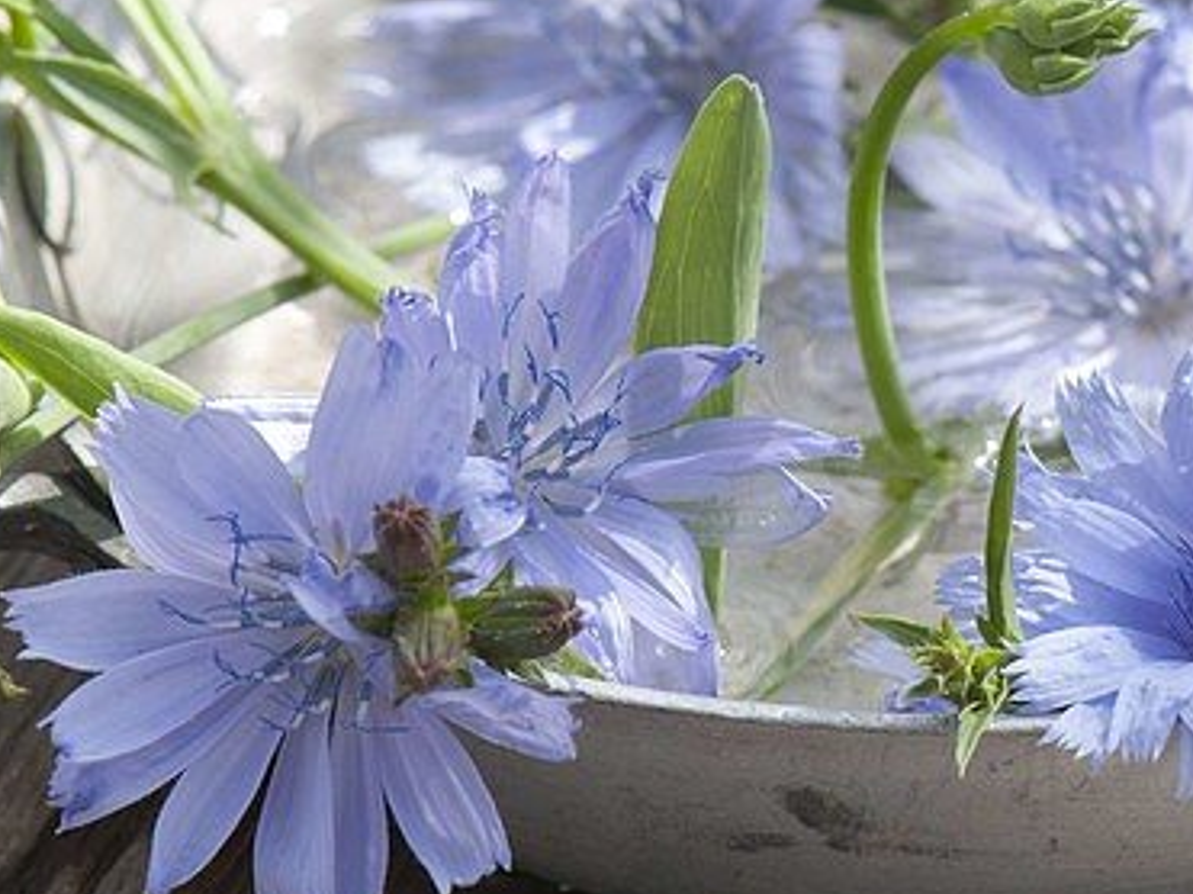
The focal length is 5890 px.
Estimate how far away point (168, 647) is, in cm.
35.2
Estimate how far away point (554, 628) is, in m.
0.346
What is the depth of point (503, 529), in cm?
34.4
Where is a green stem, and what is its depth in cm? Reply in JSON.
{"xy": [873, 233], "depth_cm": 37.4}
